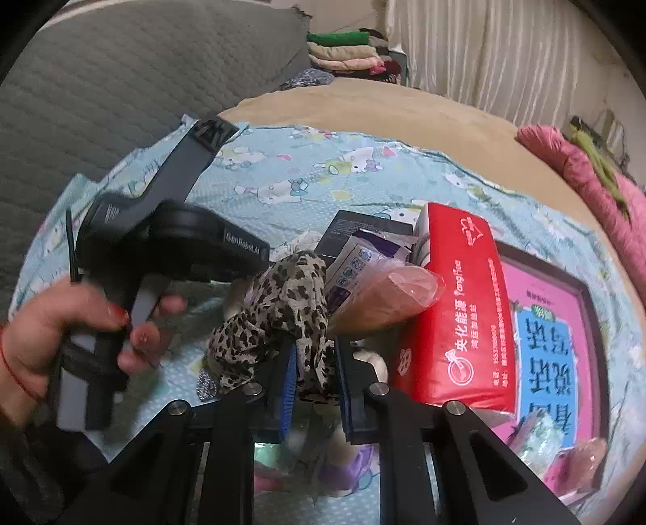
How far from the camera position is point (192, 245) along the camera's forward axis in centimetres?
11.3

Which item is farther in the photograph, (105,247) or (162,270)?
(162,270)

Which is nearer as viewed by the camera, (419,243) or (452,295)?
(452,295)

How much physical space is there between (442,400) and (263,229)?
26.6 cm

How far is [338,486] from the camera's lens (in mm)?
105

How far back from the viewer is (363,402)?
73mm

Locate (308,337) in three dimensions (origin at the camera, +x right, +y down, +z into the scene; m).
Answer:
(-0.005, 0.028, 0.113)

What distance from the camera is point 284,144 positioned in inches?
18.47

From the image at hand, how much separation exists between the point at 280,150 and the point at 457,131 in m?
0.602

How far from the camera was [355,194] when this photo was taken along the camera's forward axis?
0.361 metres

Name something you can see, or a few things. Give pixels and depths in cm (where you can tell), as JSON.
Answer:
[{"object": "purple-white packet", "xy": [363, 259], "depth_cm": 13.7}, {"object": "leopard-print cloth", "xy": [282, 319], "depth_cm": 11.8}, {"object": "grey quilted headboard", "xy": [121, 81]}, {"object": "pink book", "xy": [557, 347]}, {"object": "red tissue box", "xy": [456, 315], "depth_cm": 12.9}]

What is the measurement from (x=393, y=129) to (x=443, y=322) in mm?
599

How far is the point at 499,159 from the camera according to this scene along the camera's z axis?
0.517 metres

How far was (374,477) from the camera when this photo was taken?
136 mm

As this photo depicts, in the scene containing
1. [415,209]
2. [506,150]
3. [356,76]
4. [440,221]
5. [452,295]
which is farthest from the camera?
[356,76]

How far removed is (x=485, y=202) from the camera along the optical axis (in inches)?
14.21

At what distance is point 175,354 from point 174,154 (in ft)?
0.551

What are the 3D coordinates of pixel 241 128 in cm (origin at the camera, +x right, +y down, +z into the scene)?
(-18.7, -36.0, 50.8)
